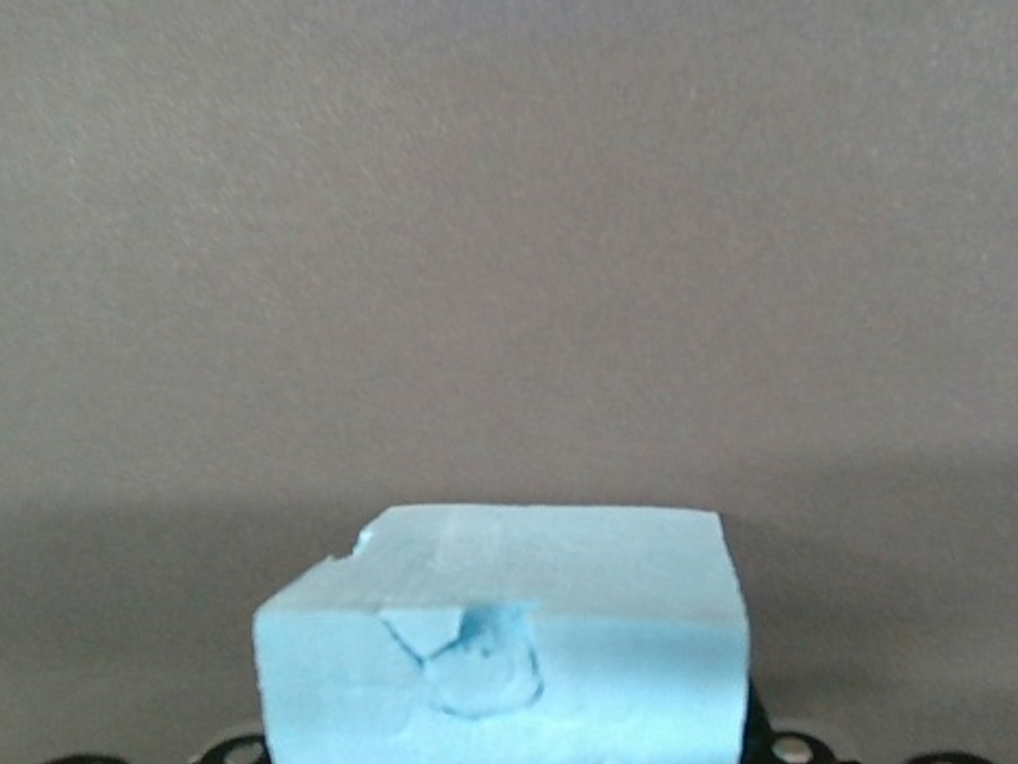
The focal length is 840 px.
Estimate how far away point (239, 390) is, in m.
0.164
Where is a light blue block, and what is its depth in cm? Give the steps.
Location: (506, 683)
Endpoints: (263, 702), (745, 702)
Apparent size = 745 - 263 = 482 px
Real size ~ 6.0 cm
Depth = focal length * real size / apparent size = 840 * 6.0 / 482 = 10.5 cm
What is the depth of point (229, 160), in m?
0.160
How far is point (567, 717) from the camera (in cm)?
10.3
